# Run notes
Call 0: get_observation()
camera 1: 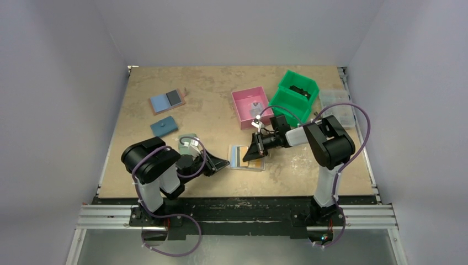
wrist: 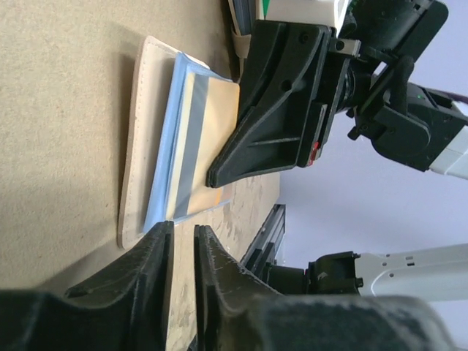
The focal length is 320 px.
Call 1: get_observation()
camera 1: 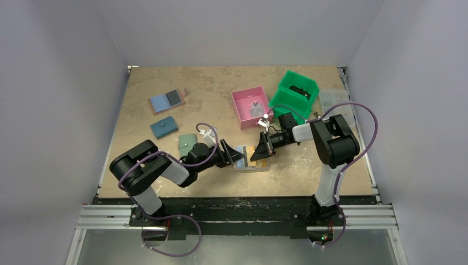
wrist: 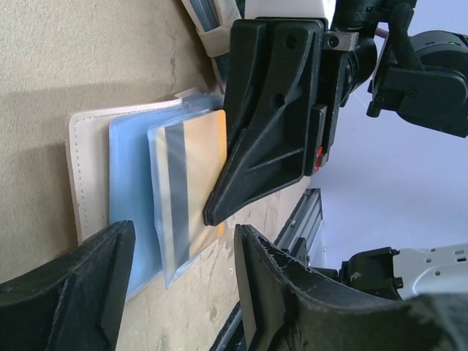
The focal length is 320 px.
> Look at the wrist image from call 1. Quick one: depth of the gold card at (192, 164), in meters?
Maybe 0.166 meters.
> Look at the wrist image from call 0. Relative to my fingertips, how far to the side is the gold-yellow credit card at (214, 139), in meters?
0.017 meters to the right, more or less.
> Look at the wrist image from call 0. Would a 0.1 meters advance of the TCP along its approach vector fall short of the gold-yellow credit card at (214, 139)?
no
